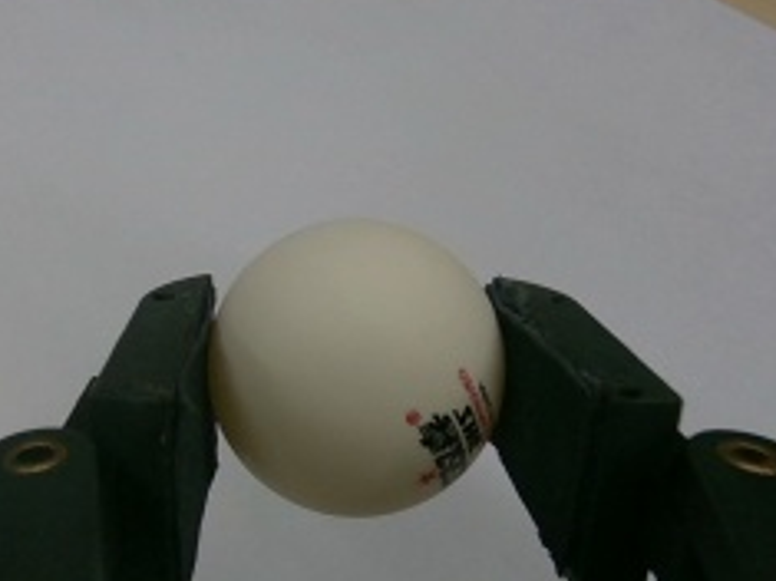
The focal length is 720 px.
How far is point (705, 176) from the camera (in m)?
0.279
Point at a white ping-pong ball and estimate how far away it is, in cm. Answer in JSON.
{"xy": [354, 364], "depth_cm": 7.9}
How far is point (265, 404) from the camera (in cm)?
8.3
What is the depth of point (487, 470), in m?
0.199
